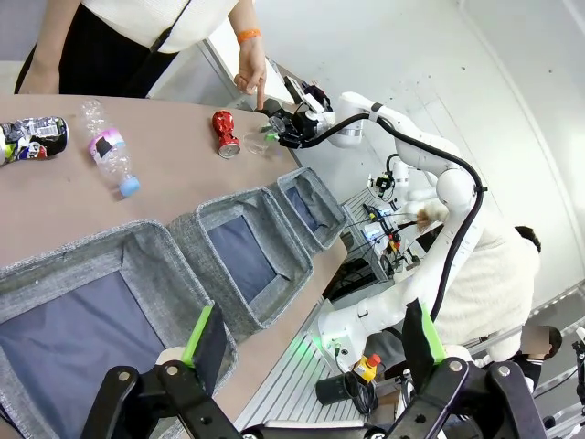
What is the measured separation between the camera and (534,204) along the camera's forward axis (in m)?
2.98

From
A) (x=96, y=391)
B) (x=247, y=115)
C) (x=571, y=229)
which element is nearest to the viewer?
(x=96, y=391)

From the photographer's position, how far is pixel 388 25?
310.8 centimetres

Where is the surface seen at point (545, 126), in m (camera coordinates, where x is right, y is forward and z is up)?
(2.555, 2.619, 1.000)

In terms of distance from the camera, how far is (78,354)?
0.978 feet

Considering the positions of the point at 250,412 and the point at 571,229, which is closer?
the point at 250,412

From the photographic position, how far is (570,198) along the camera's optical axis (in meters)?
2.72

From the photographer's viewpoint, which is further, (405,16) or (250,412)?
(405,16)

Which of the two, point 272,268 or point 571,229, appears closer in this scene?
point 272,268

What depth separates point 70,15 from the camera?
40.4 centimetres

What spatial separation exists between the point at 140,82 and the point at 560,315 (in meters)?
4.20

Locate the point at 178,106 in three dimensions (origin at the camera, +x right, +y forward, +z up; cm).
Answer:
(-27.7, 72.0, 27.8)

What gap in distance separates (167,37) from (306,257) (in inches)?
22.05

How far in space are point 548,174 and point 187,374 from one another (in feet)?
12.94

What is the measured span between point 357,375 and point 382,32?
344.8cm

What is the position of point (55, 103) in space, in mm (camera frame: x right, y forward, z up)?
(-390, 412, 195)

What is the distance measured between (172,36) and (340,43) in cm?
319.1

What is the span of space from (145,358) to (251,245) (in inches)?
14.36

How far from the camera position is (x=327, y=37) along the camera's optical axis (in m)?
3.10

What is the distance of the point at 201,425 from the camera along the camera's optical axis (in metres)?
0.07

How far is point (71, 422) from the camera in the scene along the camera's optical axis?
24.6 centimetres

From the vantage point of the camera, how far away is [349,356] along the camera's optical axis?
101.5 cm

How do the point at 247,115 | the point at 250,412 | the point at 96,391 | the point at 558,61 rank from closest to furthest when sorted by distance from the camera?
the point at 96,391 → the point at 250,412 → the point at 247,115 → the point at 558,61
